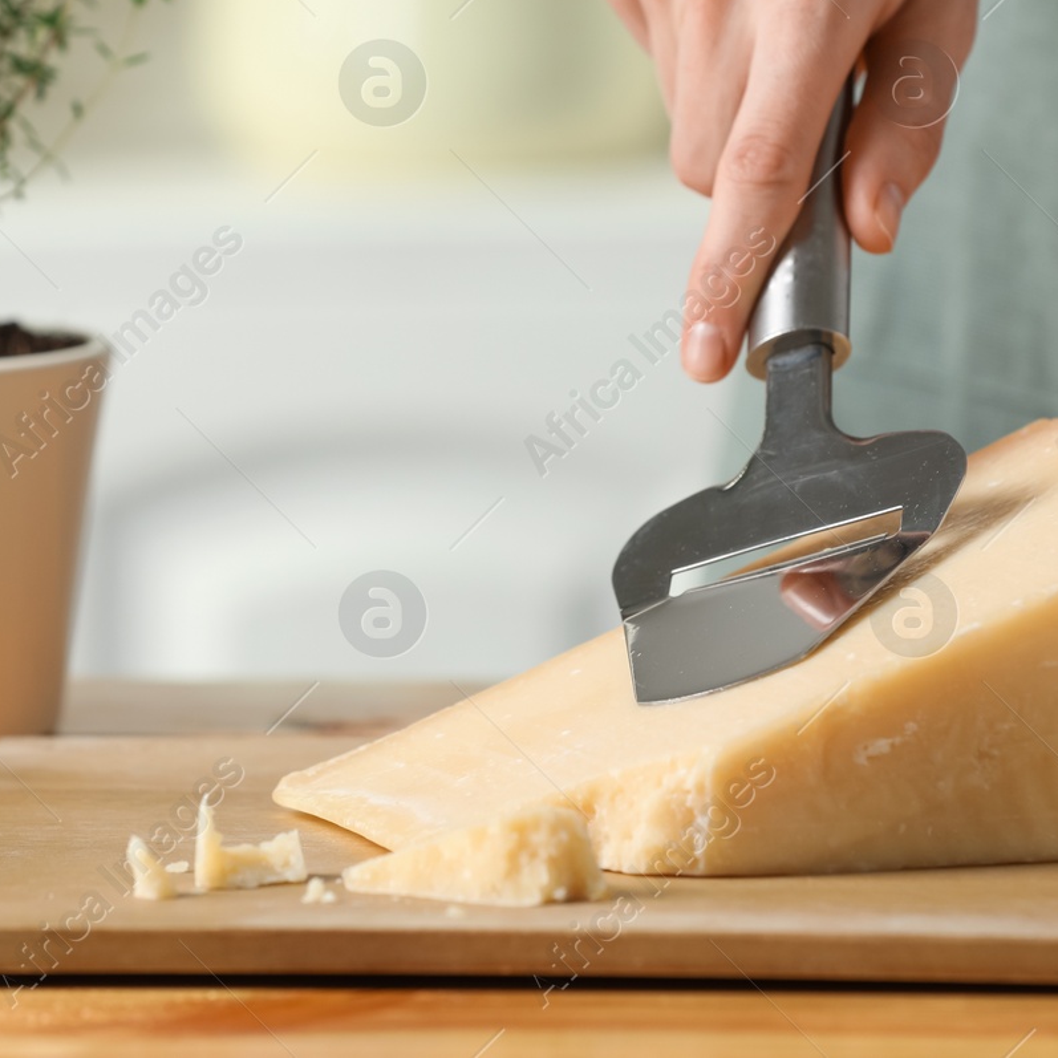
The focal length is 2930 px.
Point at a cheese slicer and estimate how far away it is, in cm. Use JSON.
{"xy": [787, 491], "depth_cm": 64.0}
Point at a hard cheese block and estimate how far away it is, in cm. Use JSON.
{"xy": [963, 668], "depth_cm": 59.9}
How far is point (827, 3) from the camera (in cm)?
64.8
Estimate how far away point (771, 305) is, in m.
0.655
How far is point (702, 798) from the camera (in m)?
0.588
